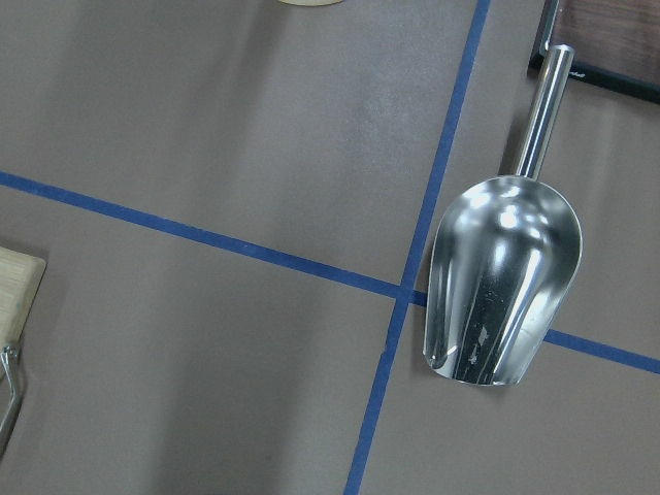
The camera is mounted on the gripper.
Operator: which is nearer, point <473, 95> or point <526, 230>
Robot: I'd say point <526, 230>.
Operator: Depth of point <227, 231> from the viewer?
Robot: Close to 357 mm.
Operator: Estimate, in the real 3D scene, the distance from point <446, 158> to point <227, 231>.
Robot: ~176 mm
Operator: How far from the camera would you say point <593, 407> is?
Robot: 344 mm or so.
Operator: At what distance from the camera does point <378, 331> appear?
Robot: Looks like 349 mm.
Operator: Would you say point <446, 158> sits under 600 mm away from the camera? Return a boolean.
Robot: True
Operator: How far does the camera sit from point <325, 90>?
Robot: 373 mm.
